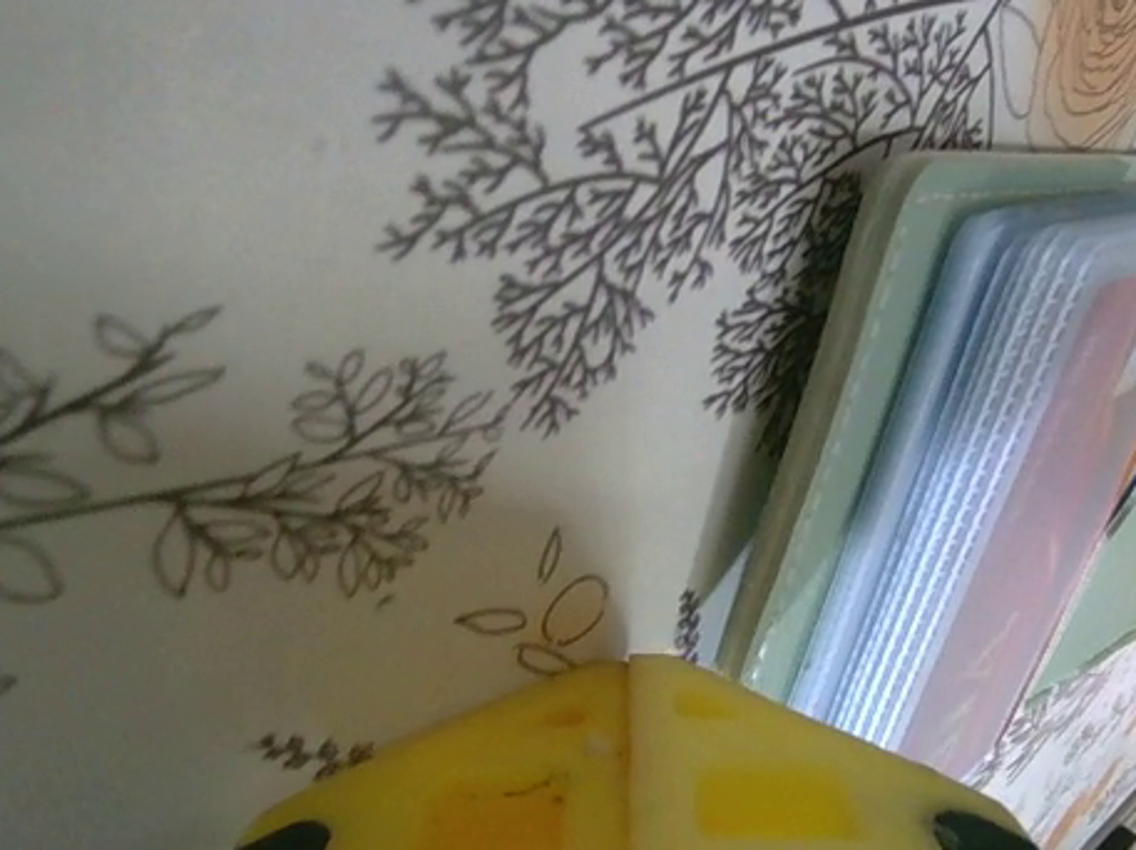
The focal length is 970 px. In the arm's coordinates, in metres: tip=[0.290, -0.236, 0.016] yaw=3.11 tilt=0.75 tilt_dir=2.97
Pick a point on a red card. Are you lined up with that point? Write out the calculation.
Red card: pixel (1102, 456)
Spot straight below the gripper: (616, 696)
Offset right in the image ≈ 0.057 m
Offset up in the image ≈ 0.011 m
Image right, in the arm's axes = (cos(yaw), sin(yaw)) = (cos(3.11), sin(3.11)) = (-1.000, 0.032)
Image up, in the arm's axes = (-sin(yaw), cos(yaw)) = (-0.032, -1.000)
Move = offset right × image right + offset up × image up = 0.057 × (-1.000, 0.032) + 0.011 × (-0.032, -1.000) = (-0.057, -0.009) m
Target = tip + move = (0.290, -0.236) + (-0.057, -0.009) = (0.233, -0.245) m
Distance to move = √((-0.057)² + (-0.009)²) = 0.058 m
Lined up (within 0.02 m)? 0.058 ≥ 0.02, so no
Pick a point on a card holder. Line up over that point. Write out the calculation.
Card holder: pixel (878, 381)
Spot straight below the gripper: (616, 696)
Offset right in the image ≈ 0.027 m
Offset up in the image ≈ 0.029 m
Image right, in the arm's axes = (cos(yaw), sin(yaw)) = (cos(3.11), sin(3.11)) = (-1.000, 0.032)
Image up, in the arm's axes = (-sin(yaw), cos(yaw)) = (-0.032, -1.000)
Move = offset right × image right + offset up × image up = 0.027 × (-1.000, 0.032) + 0.029 × (-0.032, -1.000) = (-0.028, -0.028) m
Target = tip + move = (0.290, -0.236) + (-0.028, -0.028) = (0.262, -0.264) m
Distance to move = √((-0.028)² + (-0.028)²) = 0.040 m
Lined up before moving (within 0.02 m)? 0.040 ≥ 0.02, so no
